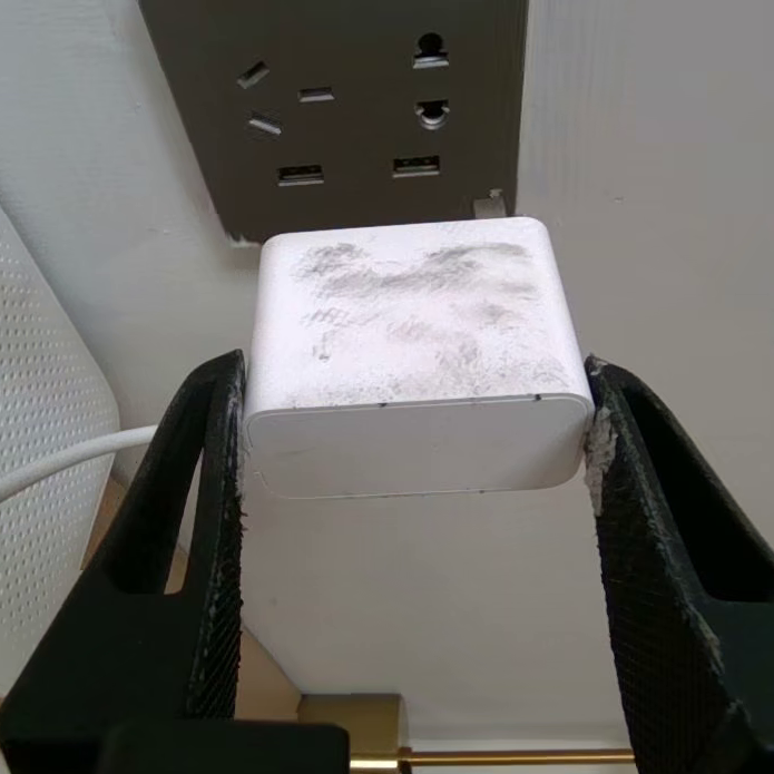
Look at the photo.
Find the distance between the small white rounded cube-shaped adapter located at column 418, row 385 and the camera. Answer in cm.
About 12.0 cm from the camera.
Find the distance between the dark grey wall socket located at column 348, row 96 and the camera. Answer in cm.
About 16.4 cm from the camera.
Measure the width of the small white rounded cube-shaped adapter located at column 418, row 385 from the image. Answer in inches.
2.2 in or so.
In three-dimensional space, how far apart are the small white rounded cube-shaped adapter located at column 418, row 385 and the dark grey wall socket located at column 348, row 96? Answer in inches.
Estimated: 3.2 in.
